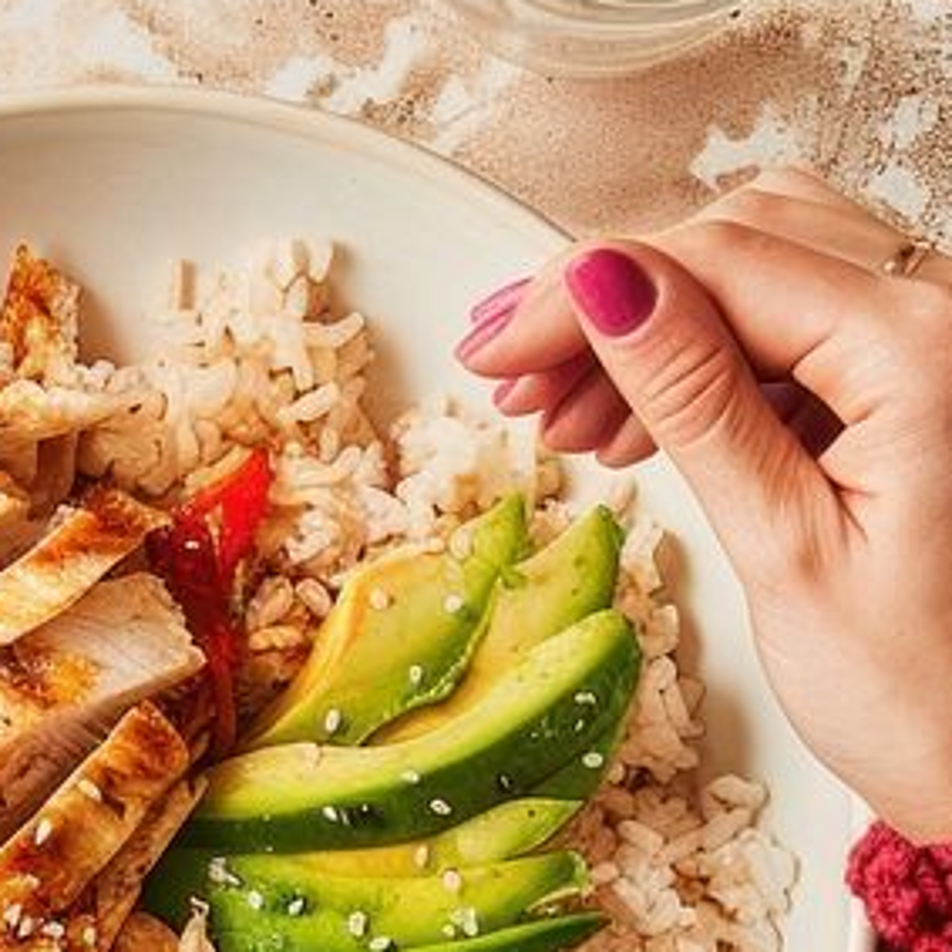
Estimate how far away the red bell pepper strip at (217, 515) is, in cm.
84.6
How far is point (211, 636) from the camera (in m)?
0.844
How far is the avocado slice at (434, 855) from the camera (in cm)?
83.3
